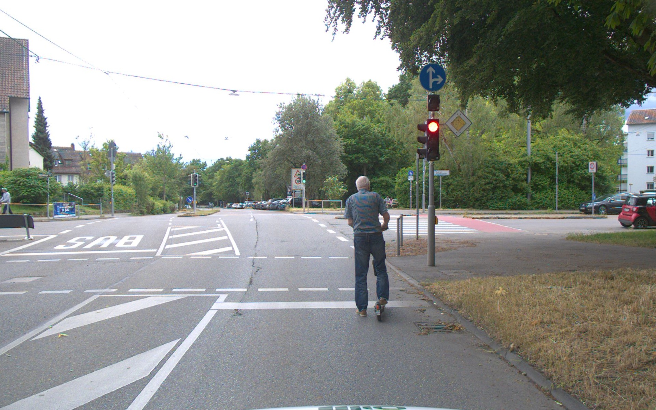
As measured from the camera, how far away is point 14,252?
15531mm

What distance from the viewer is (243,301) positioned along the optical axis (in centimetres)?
834

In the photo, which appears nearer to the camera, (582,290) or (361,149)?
(582,290)

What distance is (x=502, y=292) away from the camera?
24.3ft

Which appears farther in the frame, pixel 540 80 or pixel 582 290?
pixel 540 80

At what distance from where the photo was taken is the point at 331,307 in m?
7.93

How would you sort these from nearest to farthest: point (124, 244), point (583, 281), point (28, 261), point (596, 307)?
1. point (596, 307)
2. point (583, 281)
3. point (28, 261)
4. point (124, 244)

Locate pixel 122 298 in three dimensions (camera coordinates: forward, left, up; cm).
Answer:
(841, 322, -140)

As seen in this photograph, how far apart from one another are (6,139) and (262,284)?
39956 millimetres

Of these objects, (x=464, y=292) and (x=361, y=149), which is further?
(x=361, y=149)

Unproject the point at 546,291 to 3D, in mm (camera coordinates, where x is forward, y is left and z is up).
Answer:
(7207, -2783, -1120)

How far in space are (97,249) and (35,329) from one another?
994cm

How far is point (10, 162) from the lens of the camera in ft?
144

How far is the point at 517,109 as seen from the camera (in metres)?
20.4

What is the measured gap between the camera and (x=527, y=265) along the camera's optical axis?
1167cm

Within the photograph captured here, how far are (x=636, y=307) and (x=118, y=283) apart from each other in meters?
8.06

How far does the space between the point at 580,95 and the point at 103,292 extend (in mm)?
15665

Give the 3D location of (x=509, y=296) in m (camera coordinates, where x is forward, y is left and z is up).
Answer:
(7.15, -2.29, -1.17)

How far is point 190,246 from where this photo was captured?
664 inches

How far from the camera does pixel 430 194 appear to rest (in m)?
43.9

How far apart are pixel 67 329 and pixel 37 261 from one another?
8241mm

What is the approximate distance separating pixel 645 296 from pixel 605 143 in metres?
47.1

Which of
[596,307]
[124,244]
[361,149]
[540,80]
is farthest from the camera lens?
[361,149]
